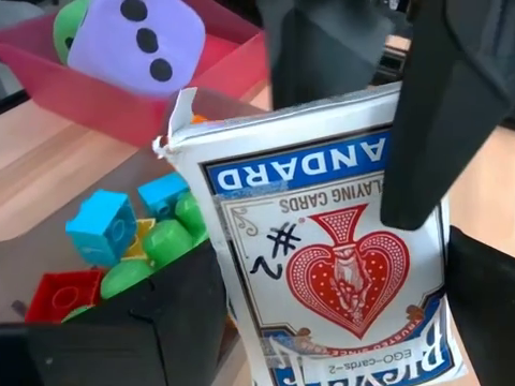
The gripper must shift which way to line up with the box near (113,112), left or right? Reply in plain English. The box near (113,112)? left.
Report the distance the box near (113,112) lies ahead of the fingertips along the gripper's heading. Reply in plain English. That'd be 20.5 cm.
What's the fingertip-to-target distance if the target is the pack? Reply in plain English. Distance is 1.8 cm.
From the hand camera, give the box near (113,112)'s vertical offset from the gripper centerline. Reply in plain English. Shift 1.4 cm up to line up.
